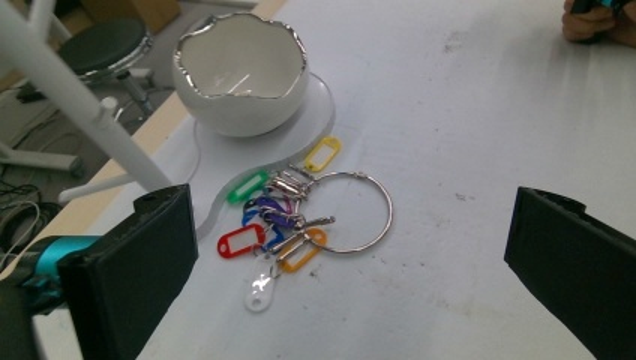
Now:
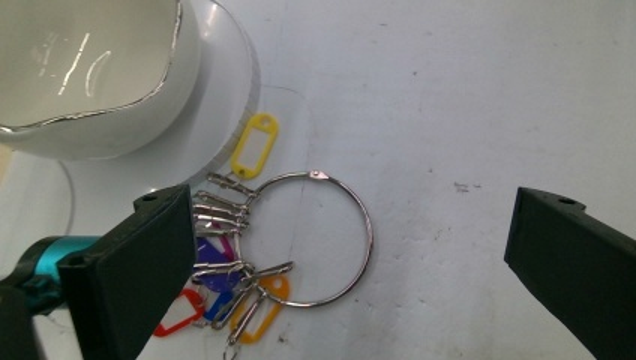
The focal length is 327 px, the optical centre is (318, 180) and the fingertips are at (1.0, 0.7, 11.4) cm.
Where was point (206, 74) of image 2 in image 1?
[302, 110]
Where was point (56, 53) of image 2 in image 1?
[225, 81]
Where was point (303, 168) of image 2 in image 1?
[352, 171]
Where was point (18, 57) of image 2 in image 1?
[209, 77]
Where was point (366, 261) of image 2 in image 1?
[385, 231]
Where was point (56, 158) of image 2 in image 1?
[204, 125]
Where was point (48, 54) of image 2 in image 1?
[221, 81]
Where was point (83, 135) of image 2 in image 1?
[234, 108]
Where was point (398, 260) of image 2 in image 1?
[408, 235]
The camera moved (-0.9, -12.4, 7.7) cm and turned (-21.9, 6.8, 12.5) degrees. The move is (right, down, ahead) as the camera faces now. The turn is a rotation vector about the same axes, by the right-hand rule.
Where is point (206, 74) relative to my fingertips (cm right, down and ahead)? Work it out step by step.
Match in image 1: (302, 110)
Lens distortion: small
With the camera's turn undone = (302, 110) rotated by (21.9, -6.8, -12.5) degrees = (223, -31)
Parallax in y = -31 - 74 = -105 px
Pixels from centre = -31 - 180 = -211 px
Depth = (focal length · move down - pixels from centre · move ahead) / parallax = (327 · (-12.4) - (-211) · 7.7) / (-105) = (-4054.8 - (-1624.7)) / (-105) = -2430.1 / (-105) = 23.1 cm
Right of the camera = (x - centre x) · depth / focal length = (206 - 318) · 23.1 / 327 = -7.9 cm
Down from the camera = (y - centre y) · depth / focal length = (74 - 180) · 23.1 / 327 = -7.5 cm
Offset = (right, down, depth) - fingertips = (-7.9, -7.5, 23.1) - (1.0, 0.7, 11.4) = (-8.9, -8.2, 11.7) cm
Between the fingers? no
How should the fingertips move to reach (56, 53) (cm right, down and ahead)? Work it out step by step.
Match in image 1: (225, 81)
Lens distortion: small
With the camera's turn undone = (225, 81) rotated by (21.9, -6.8, -12.5) degrees = (114, -55)
Parallax in y = -55 - 53 = -108 px
Pixels from centre = -55 - 180 = -235 px
Depth = (focal length · move down - pixels from centre · move ahead) / parallax = (327 · (-12.4) - (-235) · 7.7) / (-108) = (-4054.8 - (-1809.5)) / (-108) = -2245.3 / (-108) = 20.8 cm
Right of the camera ≈ -16.9 cm
Down from the camera ≈ -8.1 cm
Offset = (right, down, depth) - fingertips = (-16.9, -8.1, 20.8) - (1.0, 0.7, 11.4) = (-17.9, -8.8, 9.4) cm
Between the fingers? no
